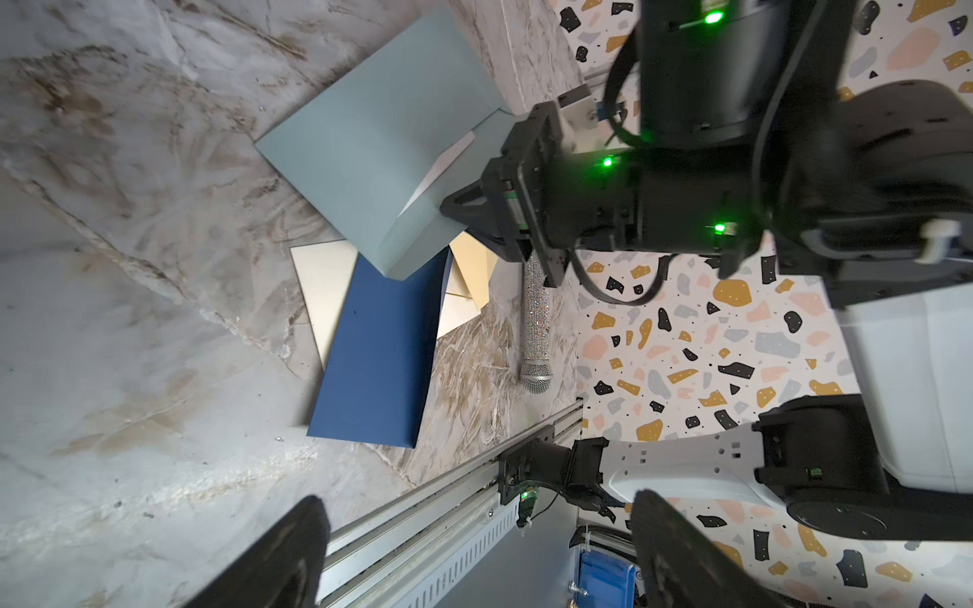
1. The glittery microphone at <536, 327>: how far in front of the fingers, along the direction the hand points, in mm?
393 millimetres
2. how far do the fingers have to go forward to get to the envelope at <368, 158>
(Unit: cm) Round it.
21 centimetres
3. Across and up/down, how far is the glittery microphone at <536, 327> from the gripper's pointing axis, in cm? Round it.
right by 8 centimetres, then down by 16 centimetres
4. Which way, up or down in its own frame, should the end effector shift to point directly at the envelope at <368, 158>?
up
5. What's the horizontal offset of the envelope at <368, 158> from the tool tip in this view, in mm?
left by 84 millimetres
